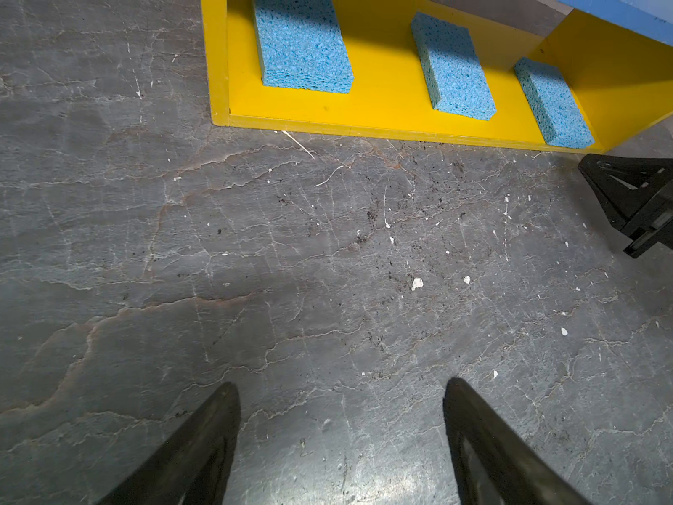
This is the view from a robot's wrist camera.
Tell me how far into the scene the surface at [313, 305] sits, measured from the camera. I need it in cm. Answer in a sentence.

The surface at [313, 305] is at a depth of 19.5cm.

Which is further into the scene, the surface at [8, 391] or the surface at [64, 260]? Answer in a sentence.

Seen from the camera, of the surface at [8, 391] and the surface at [64, 260] the further one is the surface at [64, 260].

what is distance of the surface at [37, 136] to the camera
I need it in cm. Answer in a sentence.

The range from the camera to the surface at [37, 136] is 17.4cm.

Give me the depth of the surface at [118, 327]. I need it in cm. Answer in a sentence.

Along the camera's viewing axis, the surface at [118, 327] is 15.8cm out.

